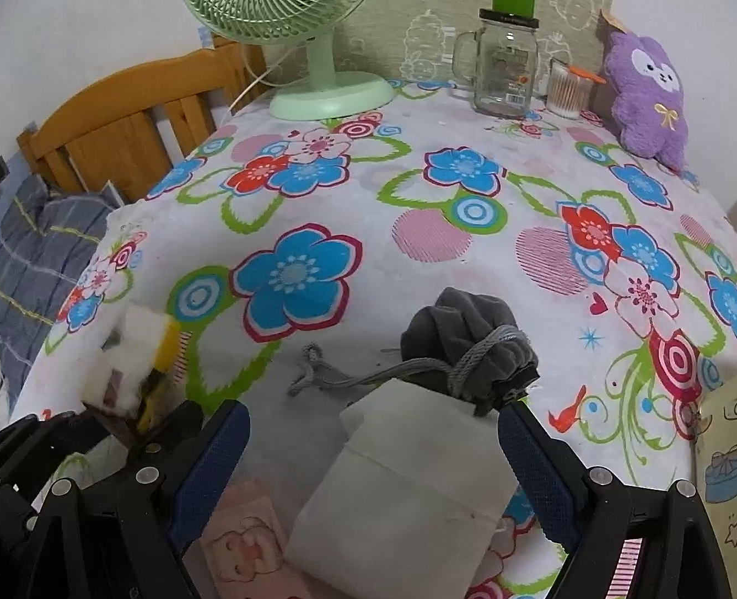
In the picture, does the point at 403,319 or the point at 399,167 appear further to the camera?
the point at 399,167

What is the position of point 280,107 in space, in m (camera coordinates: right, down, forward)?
(-0.114, -0.250, 0.380)

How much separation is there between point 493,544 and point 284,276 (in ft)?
0.611

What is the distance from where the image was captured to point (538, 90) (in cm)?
40.5

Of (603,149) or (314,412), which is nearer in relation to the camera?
(314,412)

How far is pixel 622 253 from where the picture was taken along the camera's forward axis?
0.205m

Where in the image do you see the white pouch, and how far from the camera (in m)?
[404,508], 0.103 m

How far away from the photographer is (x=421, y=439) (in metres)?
0.117

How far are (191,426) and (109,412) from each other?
4.9 cm

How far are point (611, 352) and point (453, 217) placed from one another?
0.461 feet

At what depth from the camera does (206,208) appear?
0.265 metres

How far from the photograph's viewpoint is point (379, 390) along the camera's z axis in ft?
0.437

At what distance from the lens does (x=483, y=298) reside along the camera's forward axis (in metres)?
0.156

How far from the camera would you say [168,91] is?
1.571 ft

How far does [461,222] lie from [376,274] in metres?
0.077

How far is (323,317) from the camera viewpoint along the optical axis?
187 millimetres

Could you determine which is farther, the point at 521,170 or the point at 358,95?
the point at 358,95

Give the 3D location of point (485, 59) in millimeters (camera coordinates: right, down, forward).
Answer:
(134, -279, 305)
